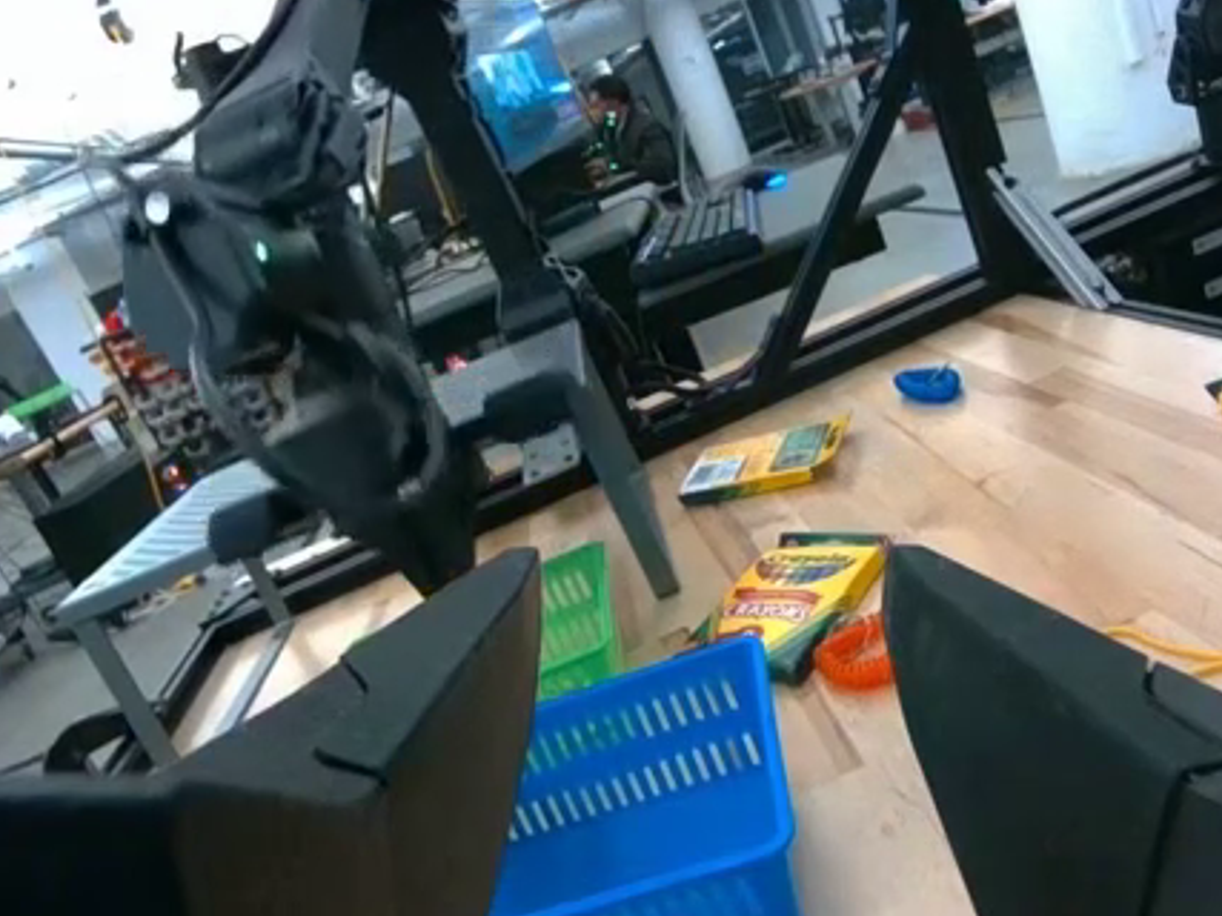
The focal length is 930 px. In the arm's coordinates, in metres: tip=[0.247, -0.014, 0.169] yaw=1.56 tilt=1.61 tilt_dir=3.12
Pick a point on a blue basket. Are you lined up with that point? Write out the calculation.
Blue basket: pixel (648, 840)
Going straight down, the gripper lands: below the picture
Gap right in the picture ~ -0.088 m
Gap up in the picture ~ 0.190 m
Picture right, in the arm's axes = (cos(yaw), sin(yaw)) = (cos(1.56), sin(1.56)) = (0.011, 1.000)
Picture up, in the arm's axes = (-sin(yaw), cos(yaw)) = (-1.000, 0.011)
Move = gap right * picture right + gap up * picture up = -0.088 * (0.011, 1.000) + 0.190 * (-1.000, 0.011) = (-0.191, -0.086) m
New position = tip + move = (0.247, -0.014) + (-0.191, -0.086) = (0.056, -0.100) m
Length of the move = sqrt((-0.191)**2 + (-0.086)**2) = 0.209 m
Lined up (within 0.02 m)? 0.209 >= 0.02, so no
